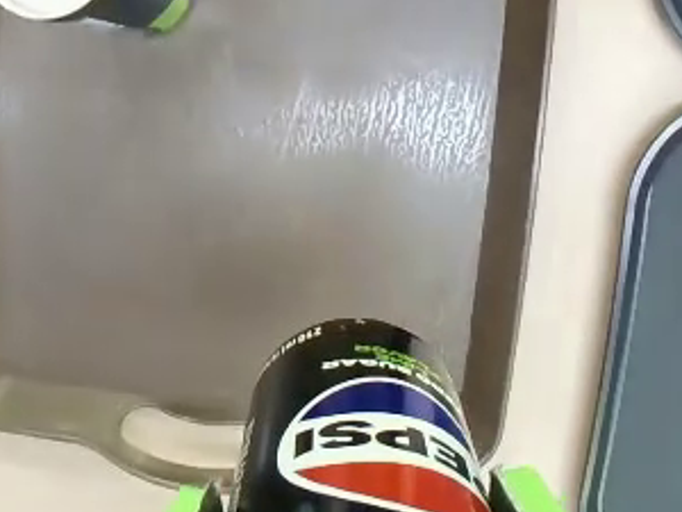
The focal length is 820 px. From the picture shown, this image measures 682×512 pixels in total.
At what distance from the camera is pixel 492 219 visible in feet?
1.25

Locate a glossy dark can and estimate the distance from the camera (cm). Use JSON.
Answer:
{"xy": [376, 472], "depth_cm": 13.8}

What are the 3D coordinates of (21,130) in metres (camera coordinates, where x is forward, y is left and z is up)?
(0.383, 0.157, 0.062)

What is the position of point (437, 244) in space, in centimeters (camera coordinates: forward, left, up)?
(38.7, -4.6, 0.5)

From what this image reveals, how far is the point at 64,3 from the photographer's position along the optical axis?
255mm

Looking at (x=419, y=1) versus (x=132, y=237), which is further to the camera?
(x=132, y=237)

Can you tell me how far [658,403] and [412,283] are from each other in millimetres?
144

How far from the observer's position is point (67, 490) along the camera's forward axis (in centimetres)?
42.3

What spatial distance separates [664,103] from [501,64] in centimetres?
8.3

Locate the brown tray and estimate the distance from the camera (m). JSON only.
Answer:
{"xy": [230, 155], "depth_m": 0.382}

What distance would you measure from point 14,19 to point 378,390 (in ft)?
0.99

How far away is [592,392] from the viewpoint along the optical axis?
40.0 centimetres

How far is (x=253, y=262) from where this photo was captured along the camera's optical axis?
0.39 meters

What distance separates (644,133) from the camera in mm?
375

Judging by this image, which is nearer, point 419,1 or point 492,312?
point 419,1

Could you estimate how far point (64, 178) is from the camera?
387 mm

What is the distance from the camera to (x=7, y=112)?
38.1 cm

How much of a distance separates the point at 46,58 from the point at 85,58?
0.02m
